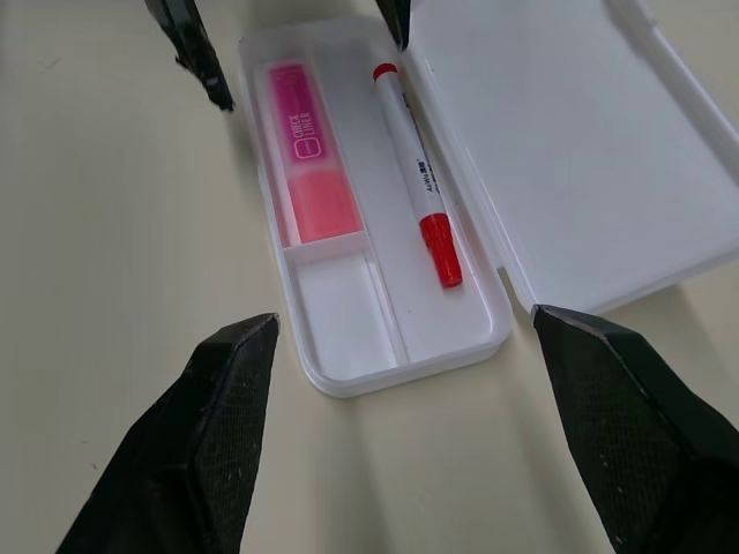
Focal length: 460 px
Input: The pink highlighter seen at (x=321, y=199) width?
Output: About 2.6cm.
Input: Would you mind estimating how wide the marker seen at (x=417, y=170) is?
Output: About 1.3cm.
